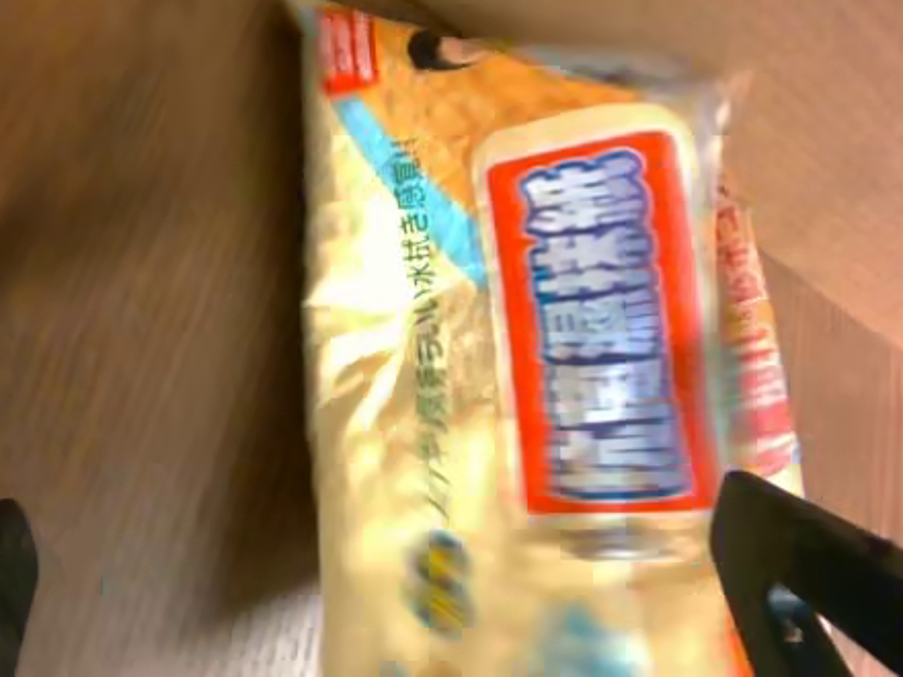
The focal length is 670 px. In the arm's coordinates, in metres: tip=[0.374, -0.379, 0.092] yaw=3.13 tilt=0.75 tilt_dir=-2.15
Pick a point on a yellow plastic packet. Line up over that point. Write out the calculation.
Yellow plastic packet: at (569, 351)
Spot straight below the gripper: (197, 492)
Error right in the picture ≈ 0.065 m
Error up in the picture ≈ 0.035 m
Picture right, in the arm's axes = (cos(yaw), sin(yaw)) = (cos(3.13), sin(3.13)) = (-1.000, 0.012)
Picture up, in the arm's axes = (-sin(yaw), cos(yaw)) = (-0.012, -1.000)
Move = error right * picture right + error up * picture up = 0.065 * (-1.000, 0.012) + 0.035 * (-0.012, -1.000) = (-0.065, -0.034) m
Target = tip + move = (0.374, -0.379) + (-0.065, -0.034) = (0.309, -0.413) m
Length of the move = sqrt((-0.065)^2 + (-0.034)^2) = 0.073 m
Lined up before moving (within 0.02 m)? 0.073 >= 0.02, so no
